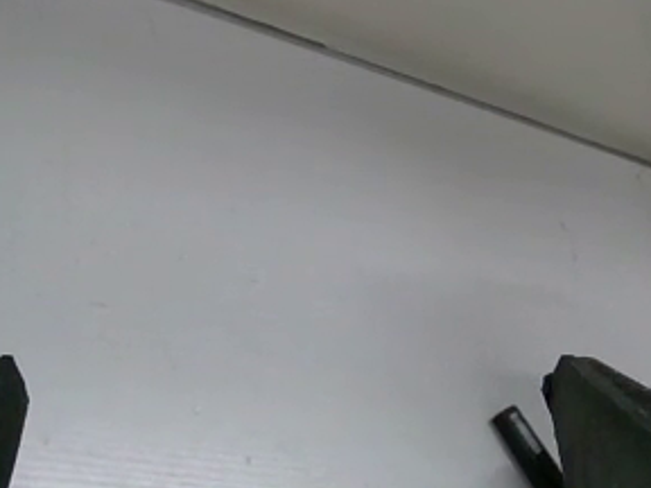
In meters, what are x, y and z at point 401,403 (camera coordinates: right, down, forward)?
(0.051, 0.107, 0.589)

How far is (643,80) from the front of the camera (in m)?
0.861

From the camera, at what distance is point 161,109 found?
0.613 meters

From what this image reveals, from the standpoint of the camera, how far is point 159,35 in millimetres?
653

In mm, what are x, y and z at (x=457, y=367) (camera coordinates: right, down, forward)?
(95, 89, 636)

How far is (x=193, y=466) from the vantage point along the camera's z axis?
0.484m

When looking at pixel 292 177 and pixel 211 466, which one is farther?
pixel 292 177

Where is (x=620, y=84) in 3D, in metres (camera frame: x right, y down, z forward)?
(0.287, -0.154, 0.865)

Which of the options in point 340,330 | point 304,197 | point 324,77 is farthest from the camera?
point 324,77

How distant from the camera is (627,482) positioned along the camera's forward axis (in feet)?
0.377

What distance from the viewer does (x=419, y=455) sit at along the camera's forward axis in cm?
57.3

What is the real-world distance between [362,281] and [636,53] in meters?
0.388

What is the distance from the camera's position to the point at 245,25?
71.1cm

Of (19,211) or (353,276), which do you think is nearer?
(19,211)

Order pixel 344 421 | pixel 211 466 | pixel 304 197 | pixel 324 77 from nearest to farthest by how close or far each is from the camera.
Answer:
1. pixel 211 466
2. pixel 344 421
3. pixel 304 197
4. pixel 324 77

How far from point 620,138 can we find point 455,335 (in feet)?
1.324

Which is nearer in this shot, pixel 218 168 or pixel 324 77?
pixel 218 168

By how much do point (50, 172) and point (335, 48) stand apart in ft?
1.056

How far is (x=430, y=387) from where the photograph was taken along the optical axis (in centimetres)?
61.1

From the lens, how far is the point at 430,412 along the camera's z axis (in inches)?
23.54

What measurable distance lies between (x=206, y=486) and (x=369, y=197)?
0.281 meters

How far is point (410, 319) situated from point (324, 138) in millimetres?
159

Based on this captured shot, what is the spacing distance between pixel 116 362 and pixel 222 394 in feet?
0.216
